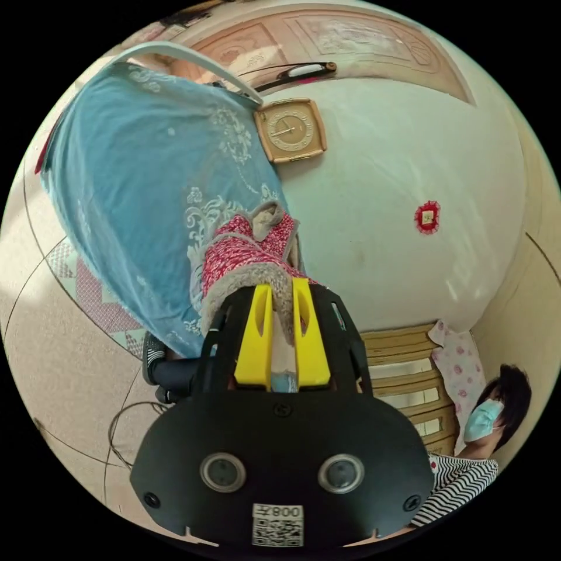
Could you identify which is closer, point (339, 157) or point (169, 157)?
point (169, 157)

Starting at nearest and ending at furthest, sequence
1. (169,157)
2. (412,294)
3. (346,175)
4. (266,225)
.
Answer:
1. (169,157)
2. (266,225)
3. (346,175)
4. (412,294)

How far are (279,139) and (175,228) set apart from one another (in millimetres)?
1002

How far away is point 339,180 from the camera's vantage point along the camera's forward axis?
105.0 centimetres

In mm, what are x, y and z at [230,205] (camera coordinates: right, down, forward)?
(-180, -283, 529)

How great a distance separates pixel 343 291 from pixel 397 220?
92.4 centimetres

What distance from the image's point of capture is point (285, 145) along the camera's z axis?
33.69 inches

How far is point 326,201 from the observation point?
117.3 cm

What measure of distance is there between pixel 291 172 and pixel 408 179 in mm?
934

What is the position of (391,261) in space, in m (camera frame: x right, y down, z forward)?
(1.101, -0.238, 1.413)

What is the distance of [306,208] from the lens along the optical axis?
1.241 meters

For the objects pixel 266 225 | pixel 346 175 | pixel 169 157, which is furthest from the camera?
pixel 346 175

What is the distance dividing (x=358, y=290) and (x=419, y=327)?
4.569ft

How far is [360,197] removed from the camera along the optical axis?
109.9 centimetres

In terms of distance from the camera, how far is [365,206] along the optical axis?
1137mm

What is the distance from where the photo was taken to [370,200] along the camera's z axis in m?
1.096

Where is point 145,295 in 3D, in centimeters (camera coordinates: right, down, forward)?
(-29.9, 2.2, 28.8)

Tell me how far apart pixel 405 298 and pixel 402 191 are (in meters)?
1.284

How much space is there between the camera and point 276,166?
3.437 ft

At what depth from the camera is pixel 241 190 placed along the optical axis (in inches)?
23.60

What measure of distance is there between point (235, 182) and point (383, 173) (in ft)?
3.631

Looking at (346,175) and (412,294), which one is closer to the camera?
(346,175)

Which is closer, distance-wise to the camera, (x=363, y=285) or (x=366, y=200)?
(x=366, y=200)
